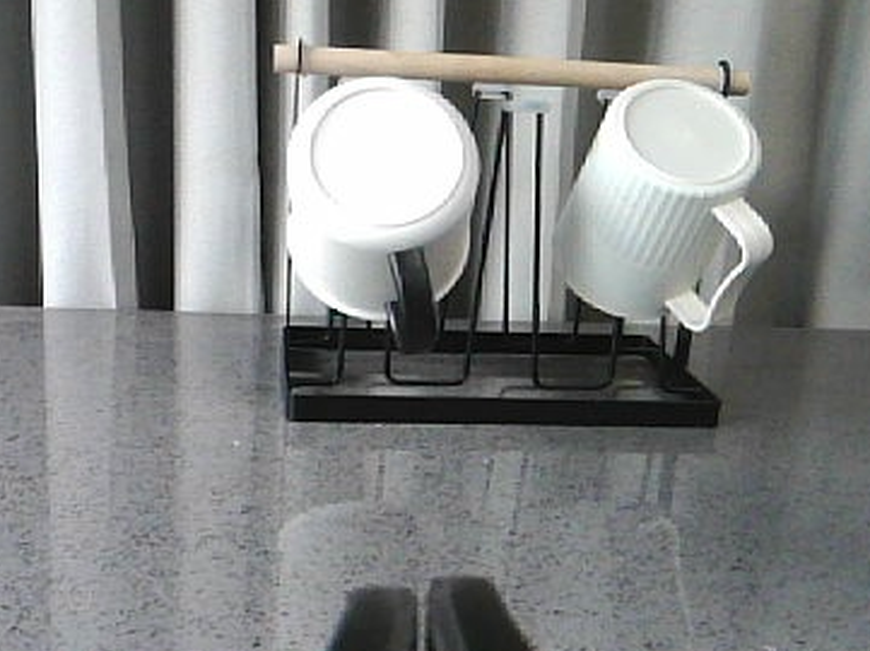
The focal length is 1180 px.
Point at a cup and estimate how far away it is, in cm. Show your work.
Position in the image: (654, 206)
Endpoints: (627, 319), (724, 101)
Size in pixels = √((724 - 627)² + (319 - 101)²) = 239 px
Real size ≈ 11.7 cm
Distance = focal length · real size / size in pixels = 1180 · 11.7 / 239 = 57.8 cm
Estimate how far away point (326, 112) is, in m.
0.532
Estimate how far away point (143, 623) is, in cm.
39.0
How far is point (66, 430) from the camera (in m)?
0.552
